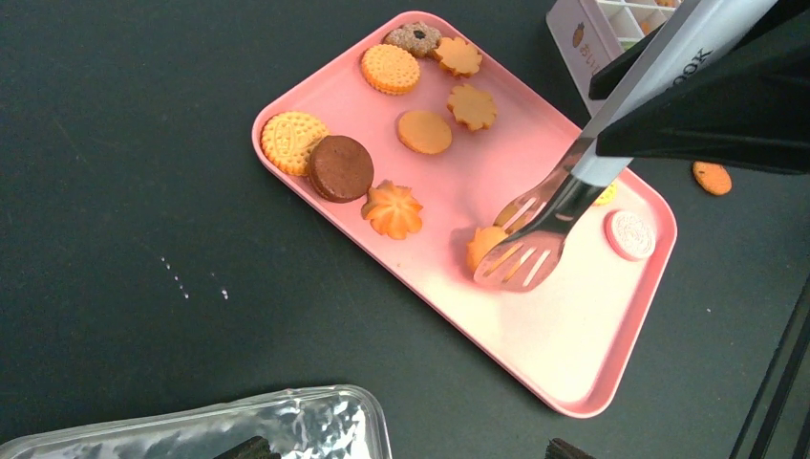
Operator: Which way should I push the pale pink cookie at (631, 236) to get it farther from the orange cookie at (423, 129): right or left, from the camera's view?
Robot: Right
Operator: If a robot asked for the item further right, in the camera's view, chose wrongly, which did it take, the pale pink cookie at (631, 236) or the orange cookie at (423, 129)?
Robot: The orange cookie
